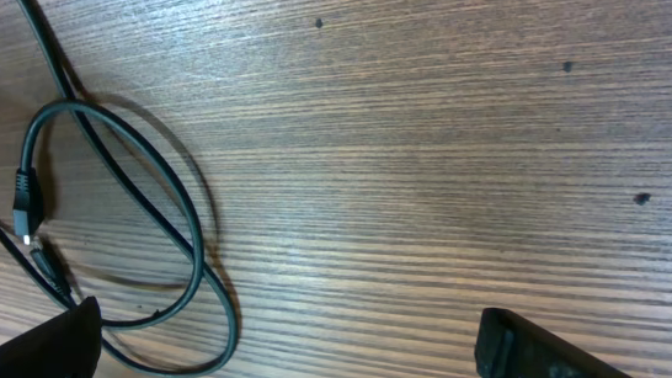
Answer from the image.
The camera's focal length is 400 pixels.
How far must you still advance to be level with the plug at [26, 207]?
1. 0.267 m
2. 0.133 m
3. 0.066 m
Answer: 2
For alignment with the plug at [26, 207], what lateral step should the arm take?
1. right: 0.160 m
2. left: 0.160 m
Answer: 2
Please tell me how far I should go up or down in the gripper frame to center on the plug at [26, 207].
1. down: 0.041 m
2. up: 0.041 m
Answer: 1
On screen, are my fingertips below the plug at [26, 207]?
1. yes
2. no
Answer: 1
